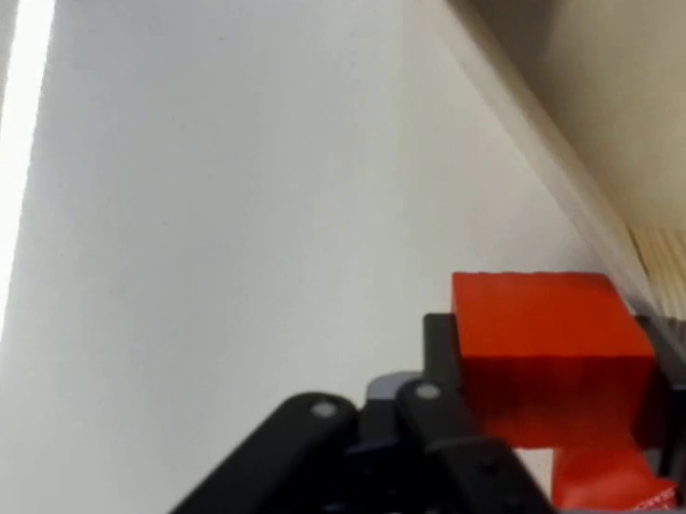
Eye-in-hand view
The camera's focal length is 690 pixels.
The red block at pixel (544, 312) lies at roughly 15.5 cm from the camera.
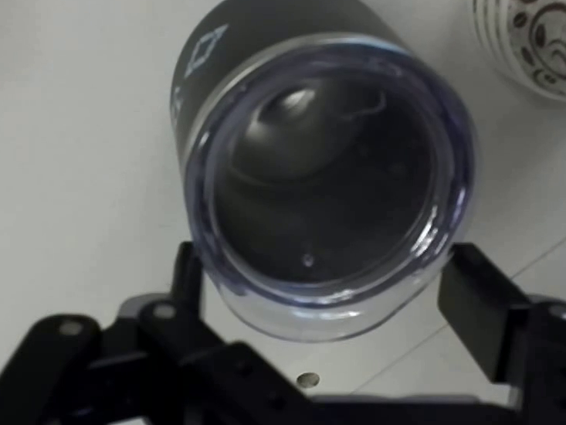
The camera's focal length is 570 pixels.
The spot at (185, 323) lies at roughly 11.5 cm from the camera.
